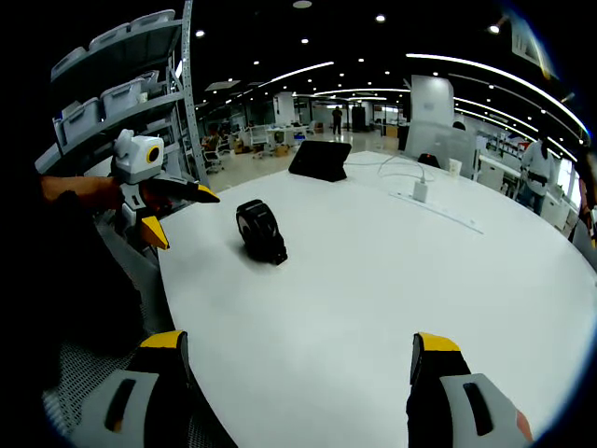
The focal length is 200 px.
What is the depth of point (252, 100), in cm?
472.0
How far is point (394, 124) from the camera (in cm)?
403.4
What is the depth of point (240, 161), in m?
4.124
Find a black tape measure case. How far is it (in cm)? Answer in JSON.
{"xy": [257, 226], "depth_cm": 28.8}
